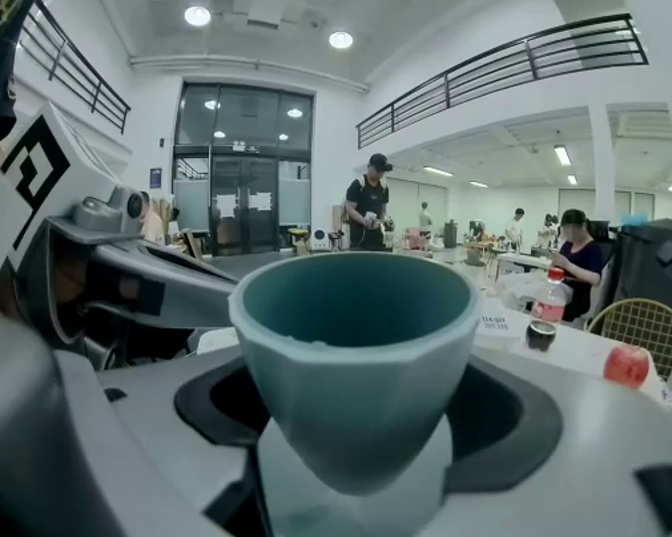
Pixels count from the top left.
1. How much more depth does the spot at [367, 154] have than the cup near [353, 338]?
4.68 m
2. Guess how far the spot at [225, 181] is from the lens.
4.49 m
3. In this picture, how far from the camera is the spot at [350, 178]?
5.50 m
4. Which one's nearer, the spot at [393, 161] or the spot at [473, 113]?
The spot at [473, 113]
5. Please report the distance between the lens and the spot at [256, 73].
3.65 m
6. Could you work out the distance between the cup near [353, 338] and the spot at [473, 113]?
3.60 m
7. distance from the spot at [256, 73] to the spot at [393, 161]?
4.31 m
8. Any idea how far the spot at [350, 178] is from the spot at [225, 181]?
3.40 m
